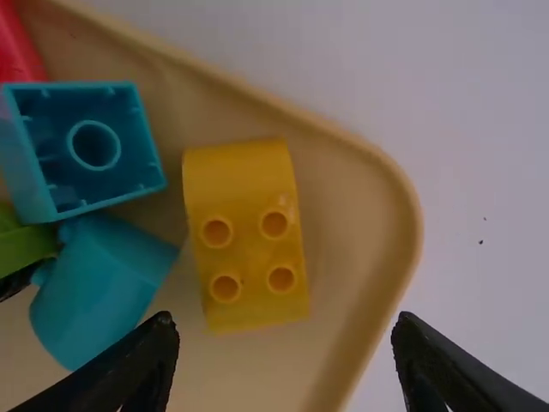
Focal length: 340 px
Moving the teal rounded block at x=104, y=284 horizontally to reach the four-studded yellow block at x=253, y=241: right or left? right
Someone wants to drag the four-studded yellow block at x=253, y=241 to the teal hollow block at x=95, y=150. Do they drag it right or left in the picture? left
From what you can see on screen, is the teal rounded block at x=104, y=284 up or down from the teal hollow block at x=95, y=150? down
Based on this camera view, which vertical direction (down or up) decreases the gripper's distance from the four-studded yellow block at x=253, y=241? up
